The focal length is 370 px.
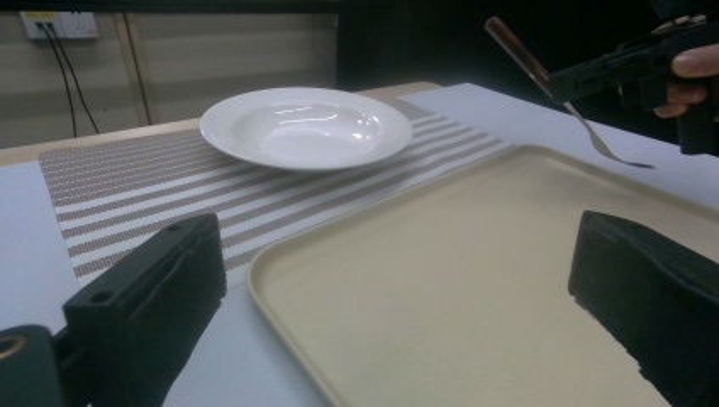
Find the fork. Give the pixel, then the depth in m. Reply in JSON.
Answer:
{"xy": [529, 61], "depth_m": 0.313}

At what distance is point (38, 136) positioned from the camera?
114.7cm

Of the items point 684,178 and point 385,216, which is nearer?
point 385,216

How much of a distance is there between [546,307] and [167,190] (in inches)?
11.92

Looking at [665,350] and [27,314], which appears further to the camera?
[27,314]

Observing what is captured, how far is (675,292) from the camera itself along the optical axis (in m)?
0.063

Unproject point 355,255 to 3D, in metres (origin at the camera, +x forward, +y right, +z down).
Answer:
(0.258, -0.003, 0.036)

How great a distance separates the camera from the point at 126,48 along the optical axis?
1235mm

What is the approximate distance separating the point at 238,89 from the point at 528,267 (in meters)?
1.541

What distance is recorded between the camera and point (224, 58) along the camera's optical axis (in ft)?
4.815

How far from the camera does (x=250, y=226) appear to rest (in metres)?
0.279

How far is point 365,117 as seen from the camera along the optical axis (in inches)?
16.88

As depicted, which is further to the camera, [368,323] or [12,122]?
[12,122]

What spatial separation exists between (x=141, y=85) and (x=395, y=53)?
0.930 m

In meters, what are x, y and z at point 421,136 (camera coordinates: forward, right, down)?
(0.459, 0.077, -0.084)

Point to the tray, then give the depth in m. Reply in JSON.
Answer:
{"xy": [475, 280], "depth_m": 0.248}

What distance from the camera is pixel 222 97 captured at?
5.041ft

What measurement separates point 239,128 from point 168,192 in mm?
109

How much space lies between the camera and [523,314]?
226 millimetres
